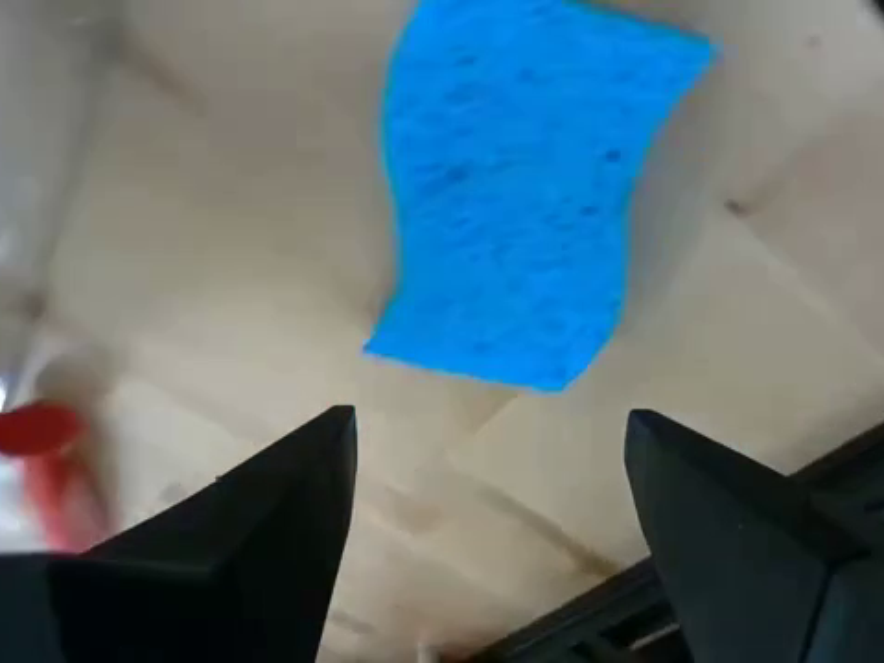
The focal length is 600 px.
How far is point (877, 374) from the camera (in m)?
0.201
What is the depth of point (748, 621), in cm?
7.3
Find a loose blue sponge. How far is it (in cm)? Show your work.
Position in the image: (527, 194)
Edges: (382, 152), (631, 220)
Apparent size = √((631 − 382)² + (220 − 152)²) = 258 px
True size ≈ 6.8 cm
Distance from the camera = focal length × true size / apparent size = 600 × 6.8 / 258 = 15.8 cm
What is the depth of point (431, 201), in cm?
16.1
